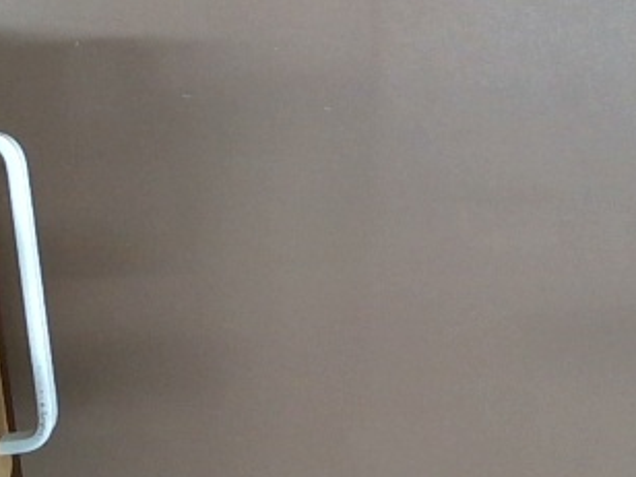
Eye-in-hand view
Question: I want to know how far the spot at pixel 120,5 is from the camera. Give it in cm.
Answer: 51.5

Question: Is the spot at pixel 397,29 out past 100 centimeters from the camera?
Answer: No.

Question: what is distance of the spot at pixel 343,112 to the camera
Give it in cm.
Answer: 53.9

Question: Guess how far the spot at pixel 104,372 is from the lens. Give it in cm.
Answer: 56.6

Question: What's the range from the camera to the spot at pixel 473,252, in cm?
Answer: 56.5

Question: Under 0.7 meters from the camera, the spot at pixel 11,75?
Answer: Yes.

